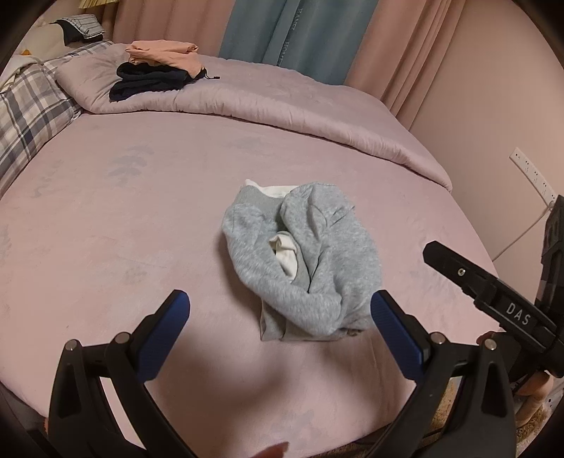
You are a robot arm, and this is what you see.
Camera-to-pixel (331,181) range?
498 millimeters
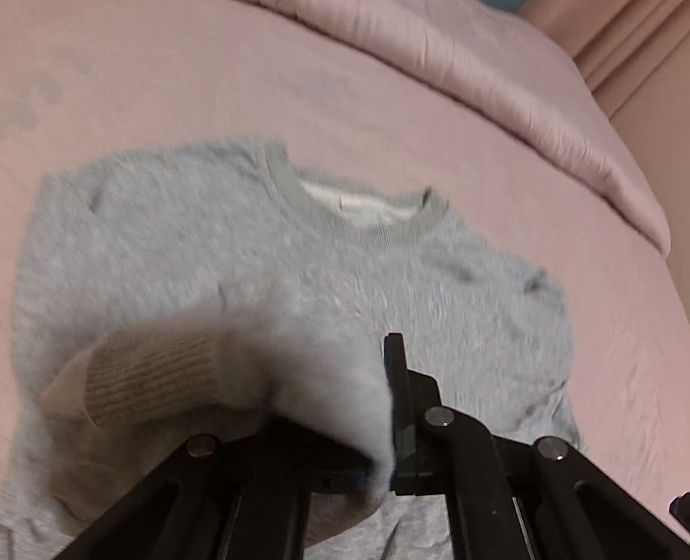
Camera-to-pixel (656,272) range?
591 millimeters
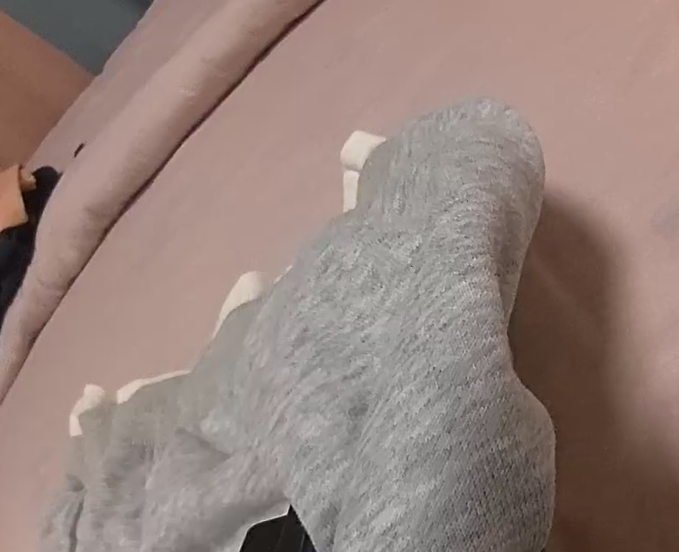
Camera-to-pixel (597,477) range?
134 millimeters
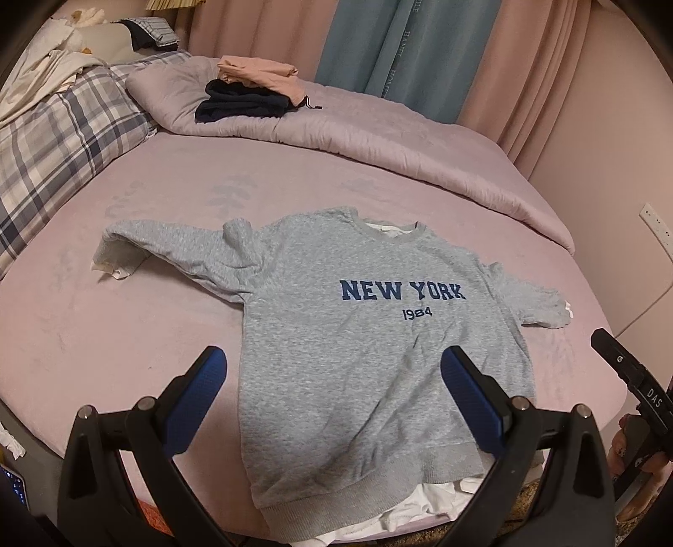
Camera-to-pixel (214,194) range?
421 millimeters
